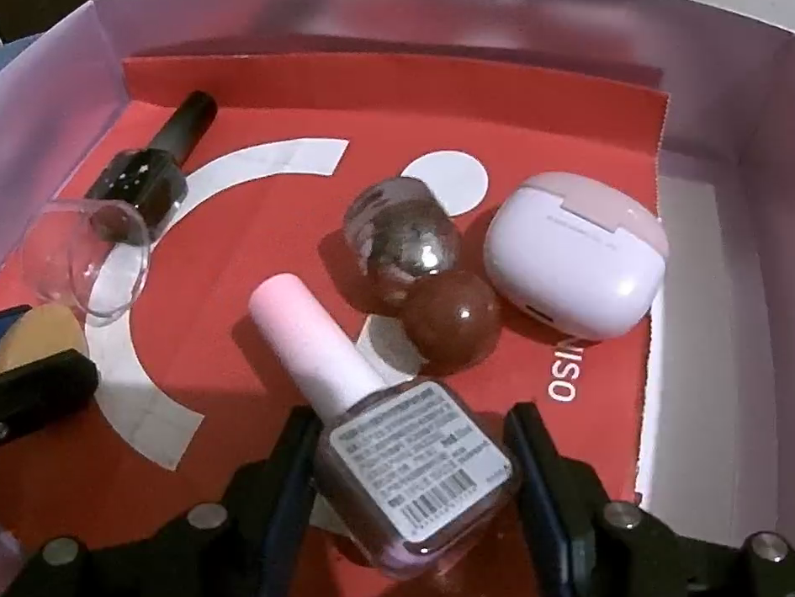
Rejecting the object shown higher in the frame, which of the round cap at <410, 256> or the pink-capped nail polish bottle at <402, 445> would be chosen? Format: JSON Answer: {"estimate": "the pink-capped nail polish bottle"}
Panning which way, left or right, would be sensible if you want the lilac earbud case at <579, 256> centred in the shot? Format: JSON Answer: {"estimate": "right"}
In an unaltered print of this photo, which half, left or right, should you tell a friend to check for the lilac earbud case at <579, 256>? Format: JSON Answer: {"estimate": "right"}
